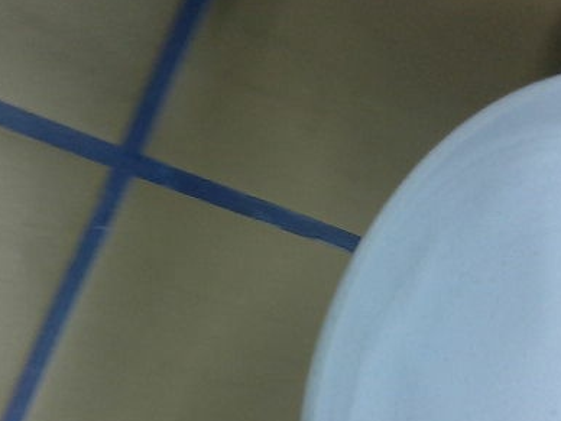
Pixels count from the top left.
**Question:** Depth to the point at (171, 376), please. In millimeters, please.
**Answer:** Roughly 327 mm.

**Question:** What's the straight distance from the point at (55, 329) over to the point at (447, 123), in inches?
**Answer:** Roughly 8.1 in.

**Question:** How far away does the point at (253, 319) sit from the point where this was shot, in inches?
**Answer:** Roughly 12.9 in.

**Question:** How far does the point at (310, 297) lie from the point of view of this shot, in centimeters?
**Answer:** Roughly 33.2 cm.

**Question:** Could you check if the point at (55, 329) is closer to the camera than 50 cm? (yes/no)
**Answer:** Yes.

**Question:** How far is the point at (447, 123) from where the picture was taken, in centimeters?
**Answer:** Roughly 31.9 cm.

